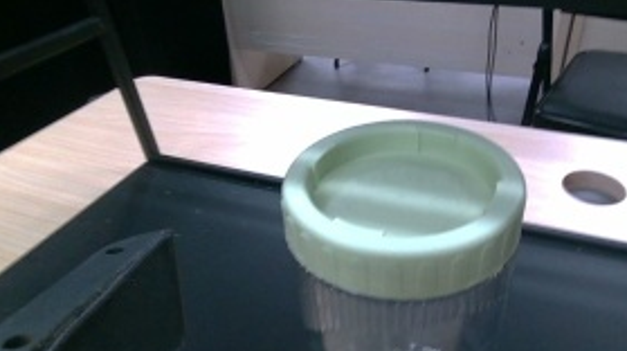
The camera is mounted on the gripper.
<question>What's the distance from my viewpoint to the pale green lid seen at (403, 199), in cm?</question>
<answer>16.3 centimetres</answer>
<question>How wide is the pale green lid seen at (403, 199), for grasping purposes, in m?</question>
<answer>0.071 metres</answer>
